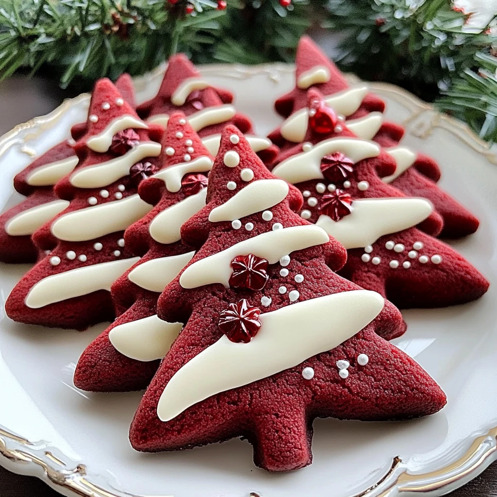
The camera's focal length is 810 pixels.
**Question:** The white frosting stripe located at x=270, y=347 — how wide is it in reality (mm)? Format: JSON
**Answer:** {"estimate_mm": 14}

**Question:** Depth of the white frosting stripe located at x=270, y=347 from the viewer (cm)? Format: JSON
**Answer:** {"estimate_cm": 19.1}

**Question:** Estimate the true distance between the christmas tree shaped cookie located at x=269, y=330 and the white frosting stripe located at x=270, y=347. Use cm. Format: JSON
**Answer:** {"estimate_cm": 0.4}

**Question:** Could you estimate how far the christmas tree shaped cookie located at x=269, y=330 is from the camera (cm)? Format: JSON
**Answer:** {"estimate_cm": 19.2}

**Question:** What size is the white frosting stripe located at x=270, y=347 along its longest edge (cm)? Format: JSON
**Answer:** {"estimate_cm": 5.8}

